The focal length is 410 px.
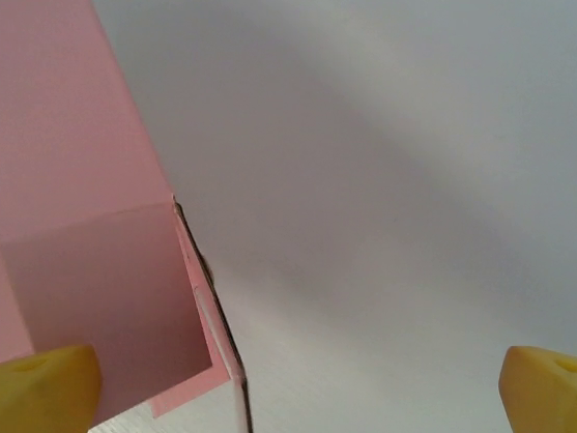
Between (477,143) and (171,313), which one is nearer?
(171,313)

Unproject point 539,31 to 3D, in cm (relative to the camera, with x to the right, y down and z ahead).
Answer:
(20.3, -15.0, 31.5)

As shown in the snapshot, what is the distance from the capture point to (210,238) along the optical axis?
27.9 centimetres

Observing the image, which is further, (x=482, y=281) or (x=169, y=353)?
(x=482, y=281)

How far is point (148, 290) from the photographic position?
0.105 m

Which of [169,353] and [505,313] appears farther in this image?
[505,313]

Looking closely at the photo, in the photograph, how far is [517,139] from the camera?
29.4cm

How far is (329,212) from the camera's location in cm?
28.3

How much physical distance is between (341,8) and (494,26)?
0.125m

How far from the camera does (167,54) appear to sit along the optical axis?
31.3 cm

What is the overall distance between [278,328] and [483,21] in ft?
0.950

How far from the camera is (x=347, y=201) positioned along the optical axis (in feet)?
0.934

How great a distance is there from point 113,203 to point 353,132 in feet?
0.732

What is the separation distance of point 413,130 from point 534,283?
0.136m

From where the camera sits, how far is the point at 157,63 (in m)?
0.312

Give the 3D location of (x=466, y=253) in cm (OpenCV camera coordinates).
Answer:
(12.3, 2.5, 27.5)

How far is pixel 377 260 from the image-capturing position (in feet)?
0.902
